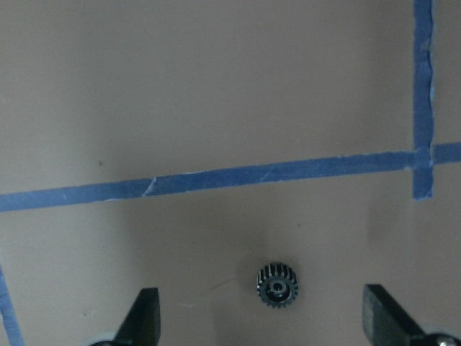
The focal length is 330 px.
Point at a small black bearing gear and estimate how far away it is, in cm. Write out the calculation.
Pixel: (277, 284)
Edge pixels: (277, 262), (277, 307)
Span in the image = 307 − 262 = 45 px
Physical span ≈ 2.5 cm
Depth = focal length × physical span / span in the image = 330 × 2.5 / 45 = 18.3 cm
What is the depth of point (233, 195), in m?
0.176
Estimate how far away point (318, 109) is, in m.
0.162
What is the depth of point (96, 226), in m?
0.185
